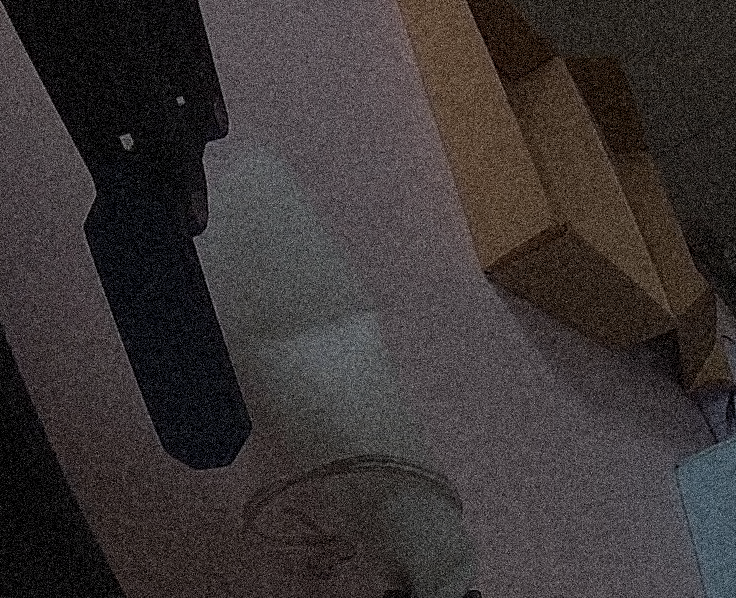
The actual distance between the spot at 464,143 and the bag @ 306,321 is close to 27.5 centimeters.
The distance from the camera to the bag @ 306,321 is 17.1 centimeters.
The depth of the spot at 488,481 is 29.4 centimeters.
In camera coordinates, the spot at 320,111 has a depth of 34.3 centimeters.
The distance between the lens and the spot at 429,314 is 32.4 centimeters.
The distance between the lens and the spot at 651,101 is 197.8 centimeters.
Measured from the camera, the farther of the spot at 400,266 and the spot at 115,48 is the spot at 400,266.
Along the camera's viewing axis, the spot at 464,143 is 42.1 centimeters out.
